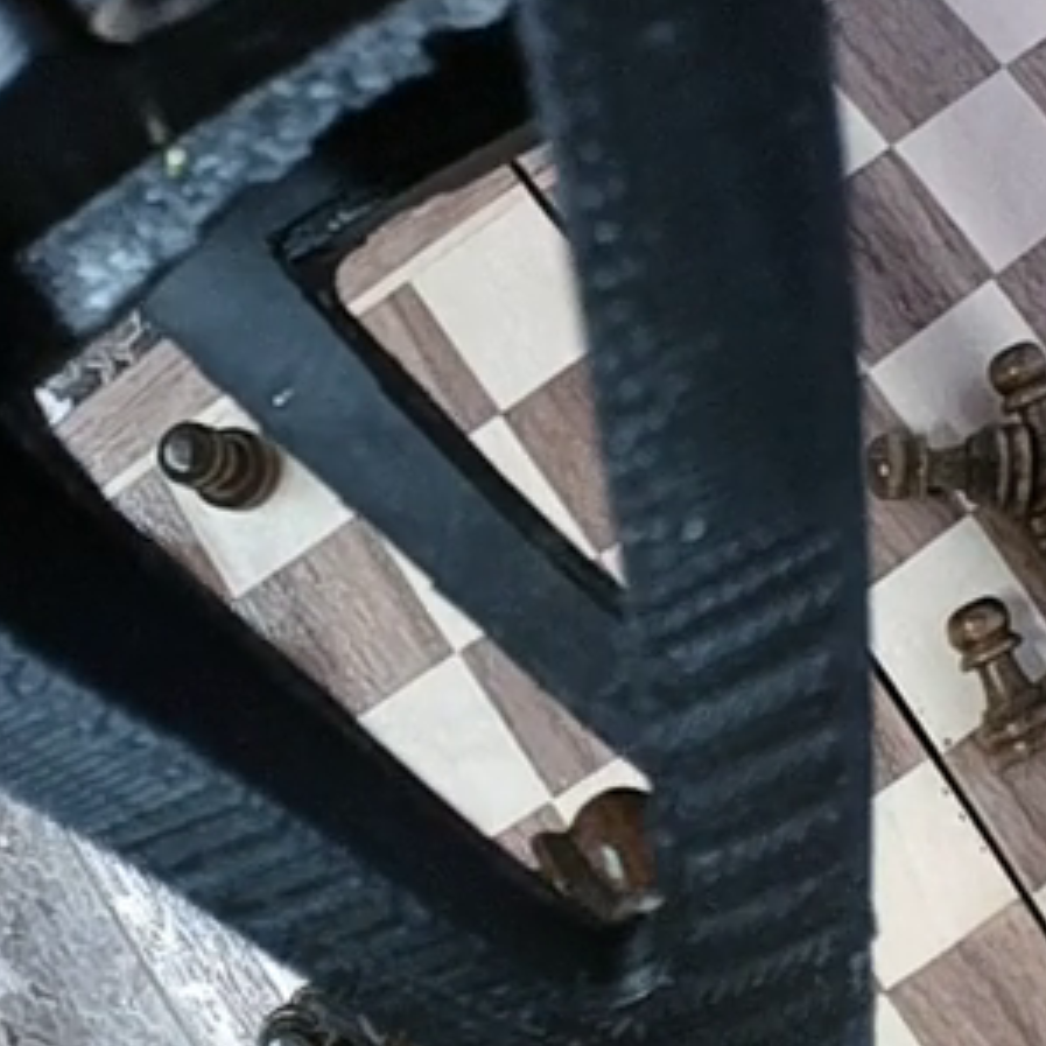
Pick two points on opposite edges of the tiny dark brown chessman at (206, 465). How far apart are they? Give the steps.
Physical span ≈ 2.3 cm
Opposite edges: (157, 461), (279, 472)
Span in pixels = √((279 - 157)² + (472 - 461)²) = 122 px
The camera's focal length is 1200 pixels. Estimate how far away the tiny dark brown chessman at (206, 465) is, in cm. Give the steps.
Depth = focal length × physical span / span in pixels = 1200 × 2.3 / 122 = 22.6 cm
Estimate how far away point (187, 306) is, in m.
0.10
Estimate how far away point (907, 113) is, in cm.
20.7
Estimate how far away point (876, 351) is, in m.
0.20
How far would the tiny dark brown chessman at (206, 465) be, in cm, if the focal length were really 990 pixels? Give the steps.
Depth = focal length × physical span / span in pixels = 990 × 2.3 / 122 = 18.7 cm
